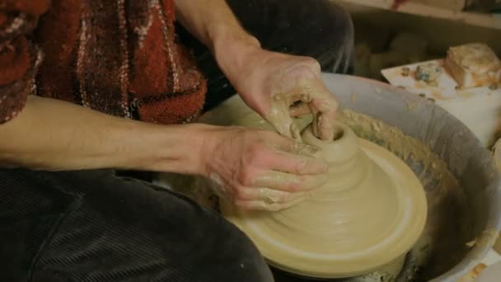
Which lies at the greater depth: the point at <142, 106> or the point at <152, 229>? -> the point at <142, 106>
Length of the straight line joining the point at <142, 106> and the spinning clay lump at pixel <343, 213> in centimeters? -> about 34 centimeters
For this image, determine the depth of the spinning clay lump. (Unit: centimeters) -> about 130 centimeters
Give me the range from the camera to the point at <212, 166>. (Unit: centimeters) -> about 123 centimeters
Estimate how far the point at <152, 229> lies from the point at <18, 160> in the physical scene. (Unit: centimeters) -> about 19 centimeters
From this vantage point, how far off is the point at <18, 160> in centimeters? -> about 113 centimeters
